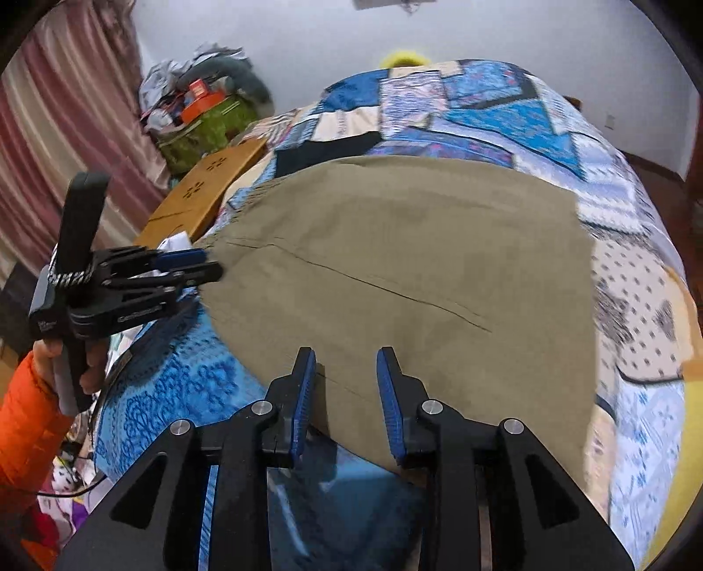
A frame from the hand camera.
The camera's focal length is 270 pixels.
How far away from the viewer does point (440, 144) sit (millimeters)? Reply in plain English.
Seen from the camera, point (440, 144) lies at a depth of 290 millimeters.
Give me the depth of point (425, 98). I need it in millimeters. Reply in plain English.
Point (425, 98) has a depth from the camera of 528 millimeters.
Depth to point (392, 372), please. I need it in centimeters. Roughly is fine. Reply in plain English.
Point (392, 372) sits 10 centimeters from the camera.
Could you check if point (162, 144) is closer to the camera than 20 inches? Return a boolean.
False
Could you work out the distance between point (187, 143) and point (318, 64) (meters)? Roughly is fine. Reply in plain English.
Going straight from point (187, 143) to point (318, 64) covers 0.91 meters.
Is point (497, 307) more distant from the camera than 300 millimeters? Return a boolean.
False
